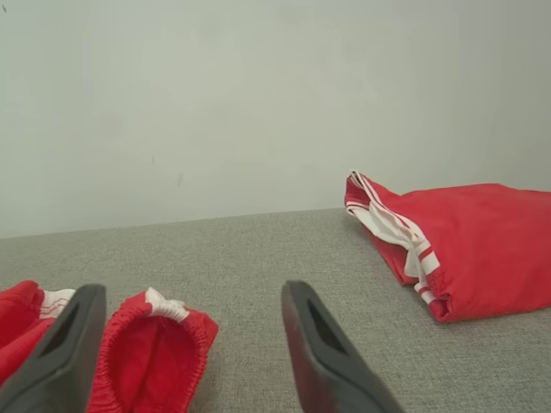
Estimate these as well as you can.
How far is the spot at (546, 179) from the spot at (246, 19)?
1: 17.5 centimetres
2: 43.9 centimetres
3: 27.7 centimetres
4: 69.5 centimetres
2: 43.9 centimetres
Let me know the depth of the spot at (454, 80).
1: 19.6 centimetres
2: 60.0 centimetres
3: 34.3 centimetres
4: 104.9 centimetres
2: 60.0 centimetres
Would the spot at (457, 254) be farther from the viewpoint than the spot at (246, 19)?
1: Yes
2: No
2: No
